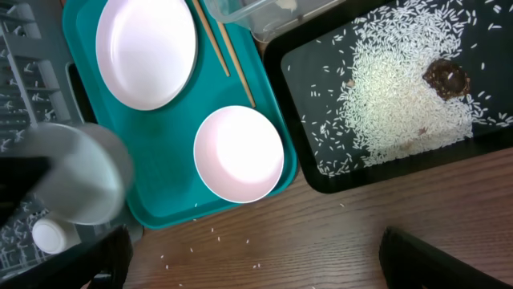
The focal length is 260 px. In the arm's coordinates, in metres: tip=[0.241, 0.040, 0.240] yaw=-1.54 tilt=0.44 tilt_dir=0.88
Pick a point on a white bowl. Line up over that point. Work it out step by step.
White bowl: pixel (237, 141)
Where the gripper would land: (321, 145)
Error right in the image ≈ -0.113 m
Error up in the image ≈ -0.001 m
Image right, in the arm's axes = (cos(yaw), sin(yaw)) = (cos(-1.54), sin(-1.54)) = (0.031, -1.000)
Image up, in the arm's axes = (-sin(yaw), cos(yaw)) = (1.000, 0.031)
Move = error right × image right + error up × image up = -0.113 × (0.031, -1.000) + (-0.001) × (1.000, 0.031) = (-0.005, 0.113) m
New position = tip + move = (0.241, 0.040) + (-0.005, 0.113) = (0.236, 0.153) m
Distance to move = √((-0.005)² + 0.113²) = 0.113 m
Already lined up (within 0.02 m)? 0.113 ≥ 0.02, so no
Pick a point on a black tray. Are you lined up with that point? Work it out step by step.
Black tray: pixel (492, 140)
Where the gripper would land: (321, 145)
Error right in the image ≈ 0.166 m
Error up in the image ≈ 0.017 m
Image right, in the arm's axes = (cos(yaw), sin(yaw)) = (cos(-1.54), sin(-1.54)) = (0.031, -1.000)
Image up, in the arm's axes = (-sin(yaw), cos(yaw)) = (1.000, 0.031)
Move = error right × image right + error up × image up = 0.166 × (0.031, -1.000) + 0.017 × (1.000, 0.031) = (0.022, -0.165) m
New position = tip + move = (0.241, 0.040) + (0.022, -0.165) = (0.263, -0.125) m
Distance to move = √(0.022² + (-0.165)²) = 0.166 m
Lined up (within 0.02 m)? 0.166 ≥ 0.02, so no
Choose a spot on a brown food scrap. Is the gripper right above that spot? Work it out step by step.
Brown food scrap: pixel (451, 87)
Where the gripper would land: (321, 145)
Error right in the image ≈ 0.128 m
Error up in the image ≈ 0.069 m
Image right, in the arm's axes = (cos(yaw), sin(yaw)) = (cos(-1.54), sin(-1.54)) = (0.031, -1.000)
Image up, in the arm's axes = (-sin(yaw), cos(yaw)) = (1.000, 0.031)
Move = error right × image right + error up × image up = 0.128 × (0.031, -1.000) + 0.069 × (1.000, 0.031) = (0.073, -0.126) m
New position = tip + move = (0.241, 0.040) + (0.073, -0.126) = (0.314, -0.086) m
Distance to move = √(0.073² + (-0.126)²) = 0.146 m
Lined up (within 0.02 m)? 0.146 ≥ 0.02, so no
